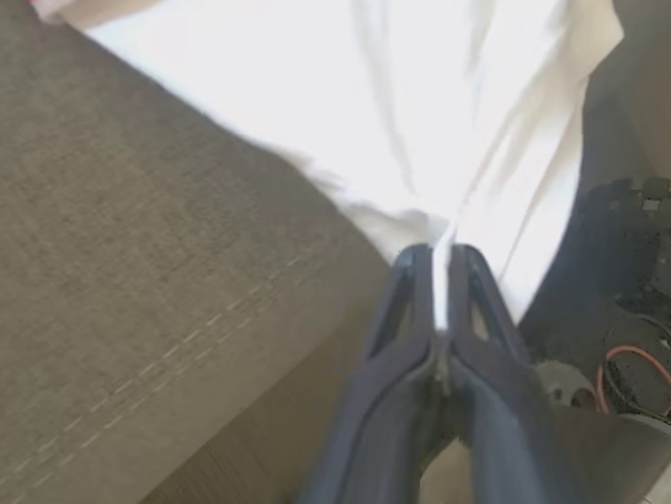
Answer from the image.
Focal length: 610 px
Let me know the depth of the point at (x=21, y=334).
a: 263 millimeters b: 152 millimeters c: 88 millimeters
b: 152 millimeters

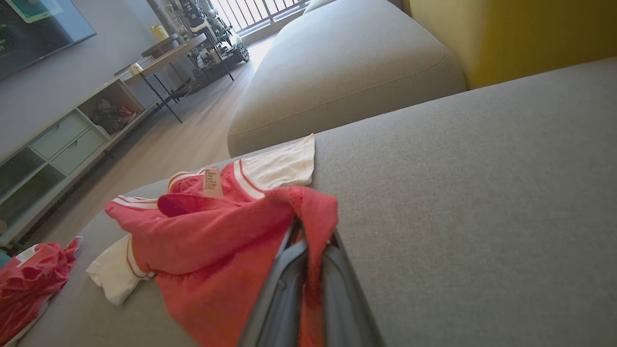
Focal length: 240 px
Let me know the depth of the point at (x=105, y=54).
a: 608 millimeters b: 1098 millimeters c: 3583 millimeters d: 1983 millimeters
d: 1983 millimeters

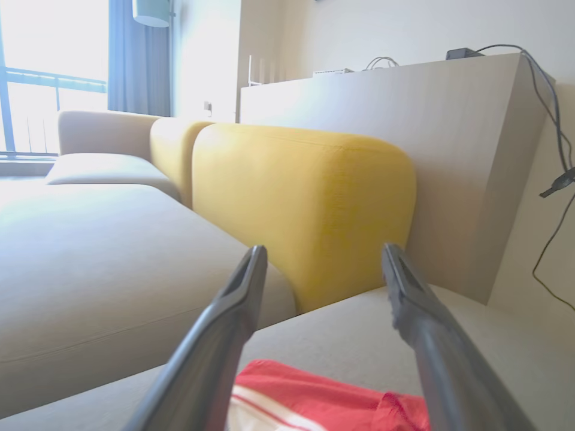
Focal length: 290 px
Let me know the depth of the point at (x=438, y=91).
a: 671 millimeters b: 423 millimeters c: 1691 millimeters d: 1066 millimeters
a: 671 millimeters

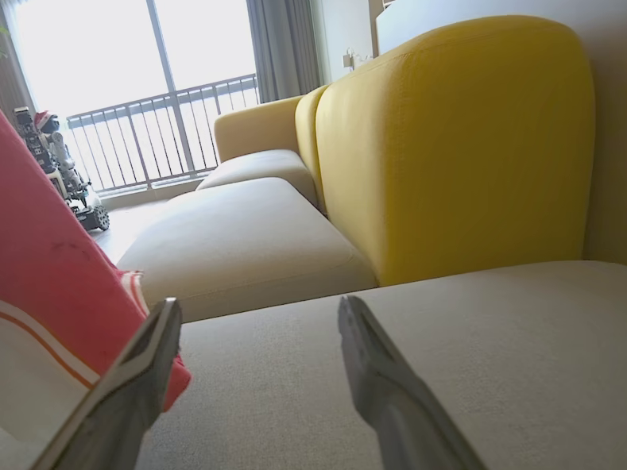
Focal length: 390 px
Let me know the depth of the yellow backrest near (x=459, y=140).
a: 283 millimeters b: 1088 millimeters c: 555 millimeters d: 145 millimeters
c: 555 millimeters

